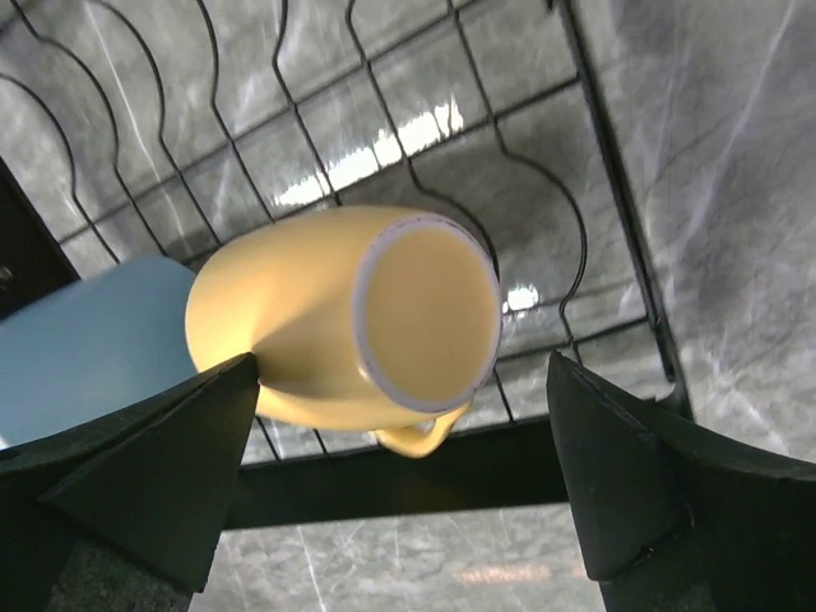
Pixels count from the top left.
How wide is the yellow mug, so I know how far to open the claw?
about 0.069 m
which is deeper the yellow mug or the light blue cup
the light blue cup
